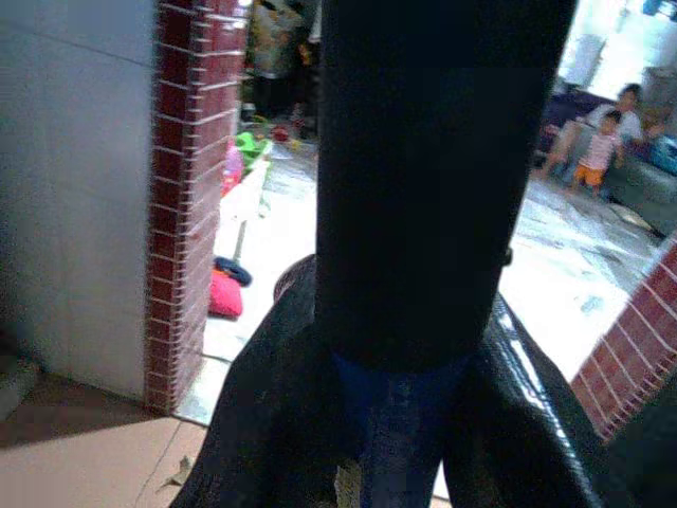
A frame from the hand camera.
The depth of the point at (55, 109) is 0.679m.
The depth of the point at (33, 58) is 0.649m.
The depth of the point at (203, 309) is 0.954m.
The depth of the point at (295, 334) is 0.063m.
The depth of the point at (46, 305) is 0.871m.
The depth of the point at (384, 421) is 0.064m.
